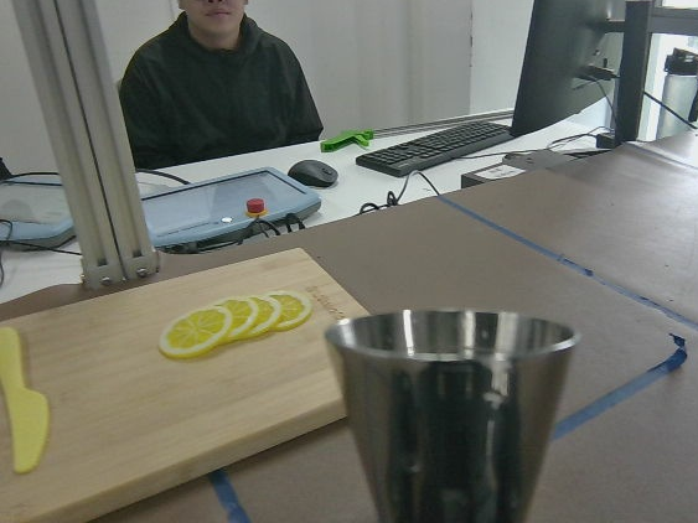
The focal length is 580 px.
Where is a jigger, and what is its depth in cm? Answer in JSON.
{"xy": [453, 392], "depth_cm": 10.0}
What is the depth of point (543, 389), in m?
0.105
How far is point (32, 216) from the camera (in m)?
0.934
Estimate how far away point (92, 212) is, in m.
0.532
